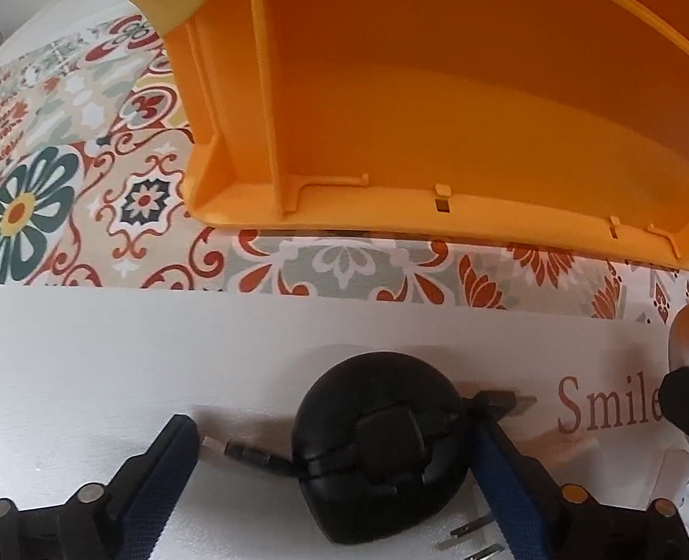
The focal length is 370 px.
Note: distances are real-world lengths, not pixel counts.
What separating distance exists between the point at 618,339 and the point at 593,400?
3.6 centimetres

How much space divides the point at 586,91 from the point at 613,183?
0.192ft

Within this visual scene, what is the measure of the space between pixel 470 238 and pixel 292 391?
0.097 meters

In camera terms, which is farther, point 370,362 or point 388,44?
point 370,362

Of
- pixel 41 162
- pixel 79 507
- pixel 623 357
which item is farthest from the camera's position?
pixel 41 162

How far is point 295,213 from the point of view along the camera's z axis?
0.129 m

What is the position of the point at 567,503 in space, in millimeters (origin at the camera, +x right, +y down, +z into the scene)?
(52, 49, 60)

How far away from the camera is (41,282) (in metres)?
0.128

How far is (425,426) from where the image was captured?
0.095 m

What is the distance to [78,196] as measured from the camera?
14.8cm

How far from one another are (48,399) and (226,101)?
0.133 m

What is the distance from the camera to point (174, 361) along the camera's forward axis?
0.394ft

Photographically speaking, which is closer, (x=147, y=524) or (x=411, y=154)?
(x=147, y=524)

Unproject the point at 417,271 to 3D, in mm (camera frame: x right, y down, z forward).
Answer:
(29, -4, 143)

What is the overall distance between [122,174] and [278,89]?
117 mm

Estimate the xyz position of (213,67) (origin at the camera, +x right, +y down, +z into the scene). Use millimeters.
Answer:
(-34, -59, 83)

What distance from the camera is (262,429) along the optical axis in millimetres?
114

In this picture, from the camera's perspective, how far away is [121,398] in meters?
0.112

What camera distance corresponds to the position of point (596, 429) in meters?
0.121

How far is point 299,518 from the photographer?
102 mm

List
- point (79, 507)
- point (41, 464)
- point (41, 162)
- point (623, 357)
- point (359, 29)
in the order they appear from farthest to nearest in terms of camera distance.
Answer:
point (41, 162)
point (623, 357)
point (41, 464)
point (359, 29)
point (79, 507)

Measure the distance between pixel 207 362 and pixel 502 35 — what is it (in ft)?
0.452
